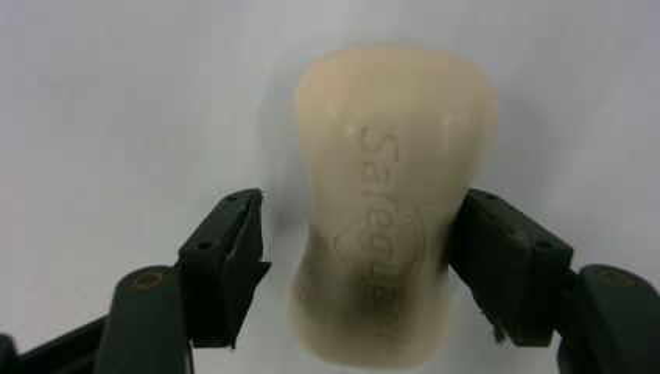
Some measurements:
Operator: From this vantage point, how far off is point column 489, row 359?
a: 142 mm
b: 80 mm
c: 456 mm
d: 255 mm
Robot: a
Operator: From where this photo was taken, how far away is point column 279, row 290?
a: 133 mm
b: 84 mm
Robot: a
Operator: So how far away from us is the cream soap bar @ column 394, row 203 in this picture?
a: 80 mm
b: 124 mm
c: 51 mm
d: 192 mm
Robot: a
